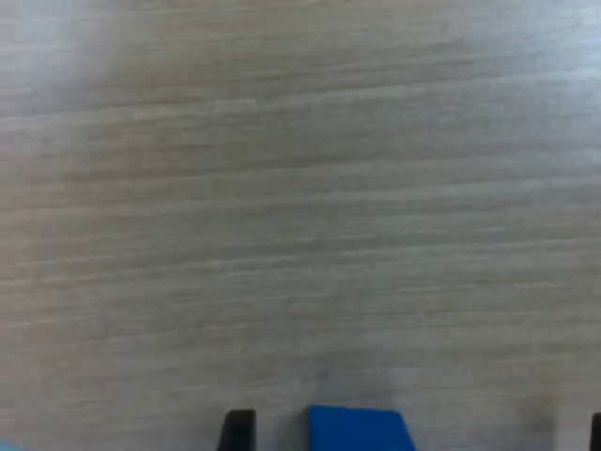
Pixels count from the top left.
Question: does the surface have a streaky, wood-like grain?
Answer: yes, it has streaks running across it like wood grain.

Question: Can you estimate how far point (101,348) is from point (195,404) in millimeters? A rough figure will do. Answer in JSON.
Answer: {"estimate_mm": 30}

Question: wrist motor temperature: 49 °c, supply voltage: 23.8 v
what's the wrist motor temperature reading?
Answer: 49 °c

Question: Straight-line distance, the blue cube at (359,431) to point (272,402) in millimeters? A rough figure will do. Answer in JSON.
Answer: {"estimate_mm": 27}

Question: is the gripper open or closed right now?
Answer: it looks open, with a gap between the dark tips at the bottom edge.

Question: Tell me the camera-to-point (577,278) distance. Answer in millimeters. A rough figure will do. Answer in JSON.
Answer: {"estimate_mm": 158}

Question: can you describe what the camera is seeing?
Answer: it's a close, slightly blurry view of a greyish-brown surface with a wood-like grain, mostly empty. at the bottom edge there's a blue blocky object partly cut off, with dark tips on either side of it and a bit of light blue in the left corner.

